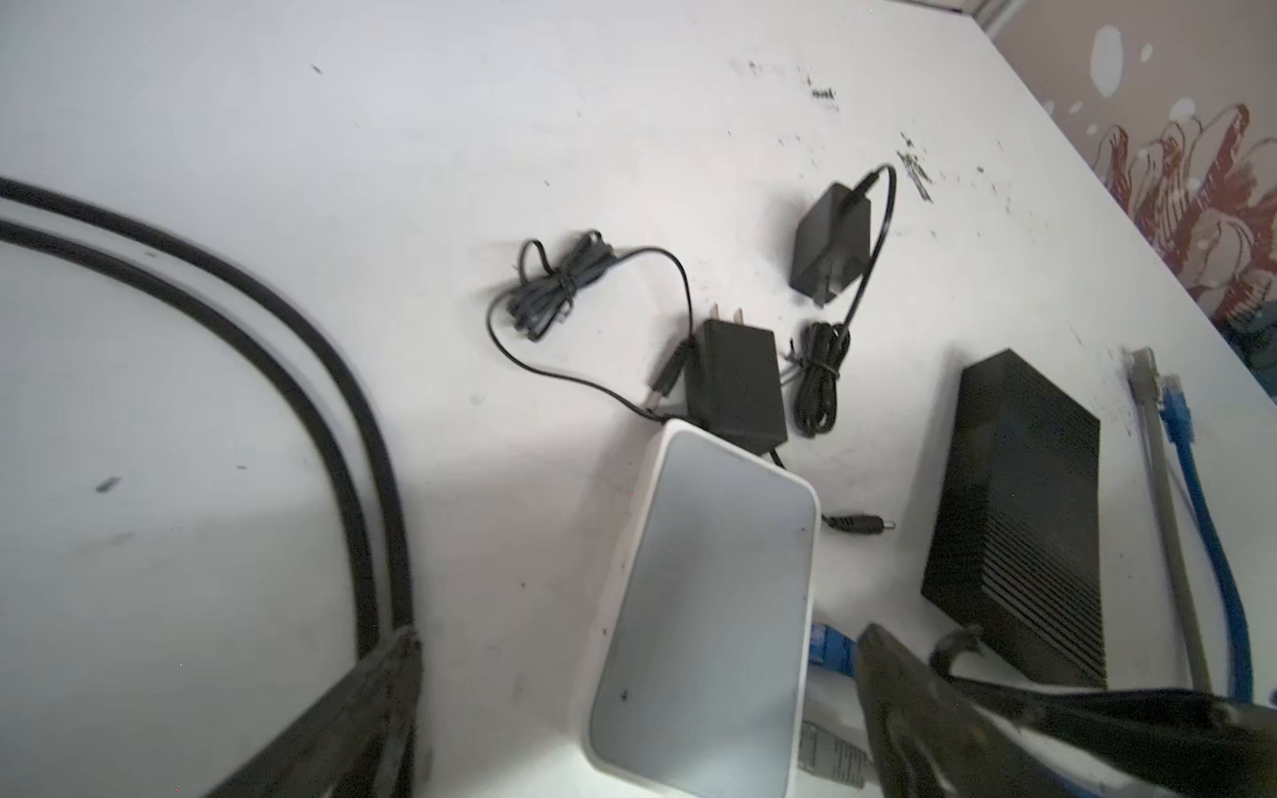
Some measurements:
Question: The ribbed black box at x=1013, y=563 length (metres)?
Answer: About 0.147 m.

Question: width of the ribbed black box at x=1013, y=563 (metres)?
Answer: About 0.080 m.

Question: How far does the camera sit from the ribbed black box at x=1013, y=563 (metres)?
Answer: About 0.190 m.

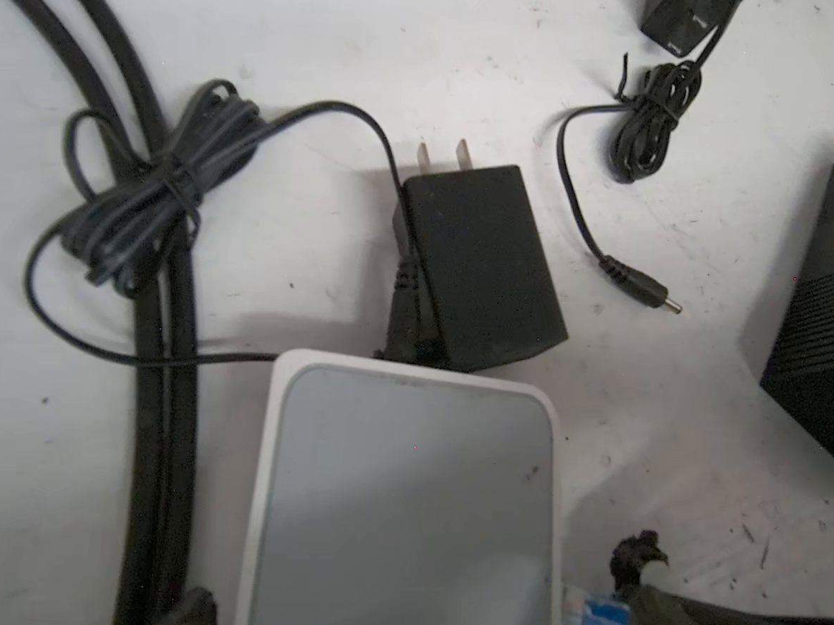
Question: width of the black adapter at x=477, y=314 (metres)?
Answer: About 0.040 m.

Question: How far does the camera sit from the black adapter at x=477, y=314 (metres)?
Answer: About 0.121 m.

